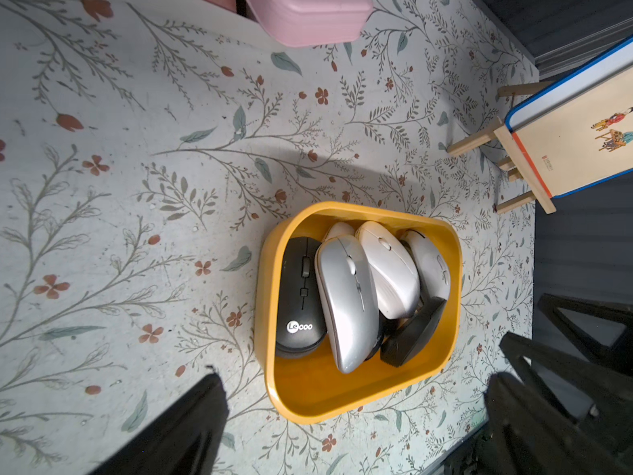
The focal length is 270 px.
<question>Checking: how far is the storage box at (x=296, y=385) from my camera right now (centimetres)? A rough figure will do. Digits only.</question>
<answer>24</answer>
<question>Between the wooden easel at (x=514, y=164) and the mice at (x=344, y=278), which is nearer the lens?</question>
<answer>mice</answer>
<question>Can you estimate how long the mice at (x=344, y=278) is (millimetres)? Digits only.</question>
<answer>103</answer>
